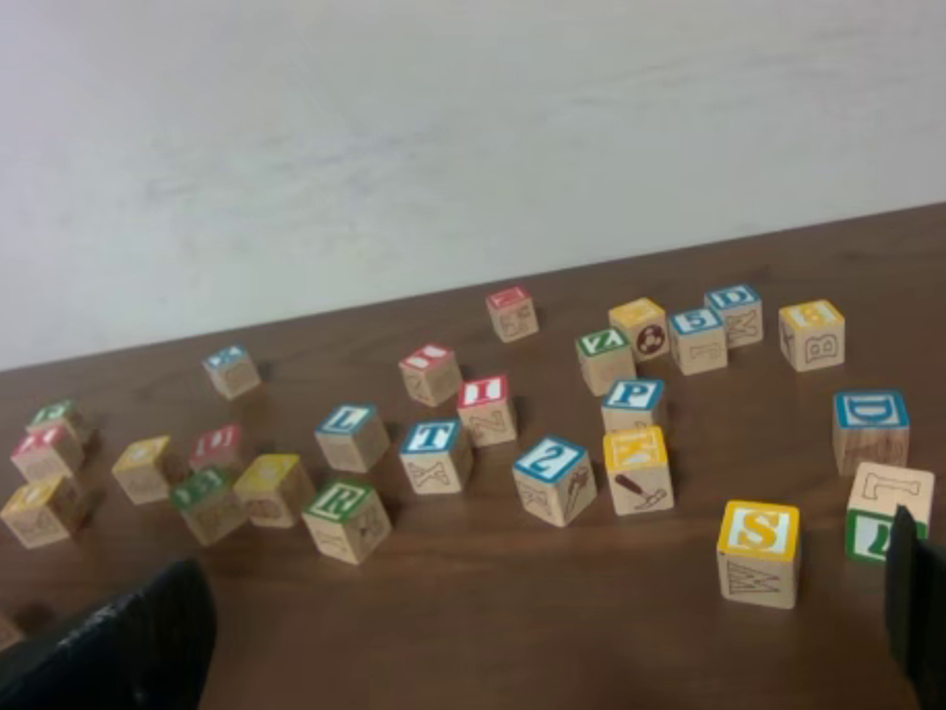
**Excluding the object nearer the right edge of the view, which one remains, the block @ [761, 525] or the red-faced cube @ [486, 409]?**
The red-faced cube.

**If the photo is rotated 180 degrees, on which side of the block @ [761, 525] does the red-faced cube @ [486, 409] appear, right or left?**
Right.

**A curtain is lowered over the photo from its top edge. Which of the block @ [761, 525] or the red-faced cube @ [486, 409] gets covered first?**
The red-faced cube.

